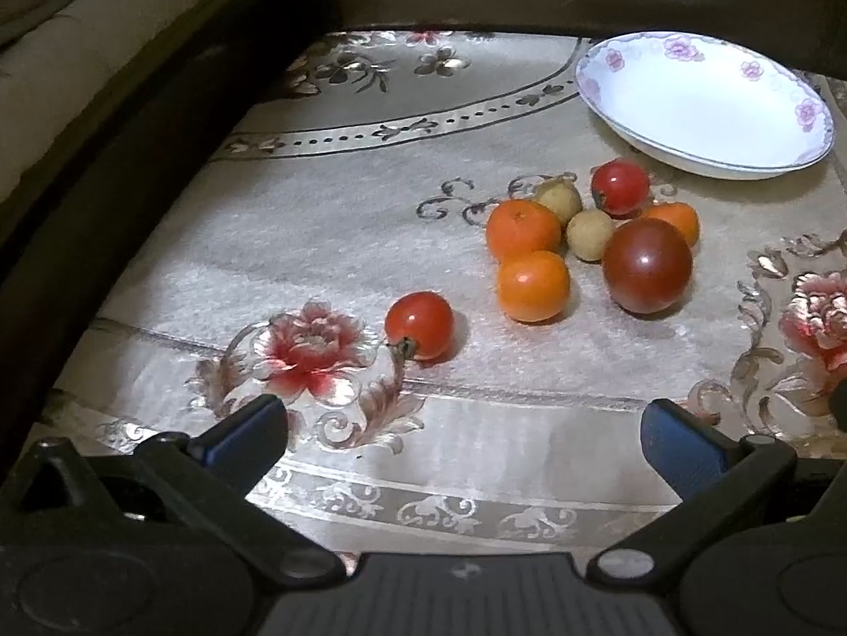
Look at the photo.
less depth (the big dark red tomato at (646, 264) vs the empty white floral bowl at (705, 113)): the big dark red tomato
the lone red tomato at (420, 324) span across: 0.027 meters
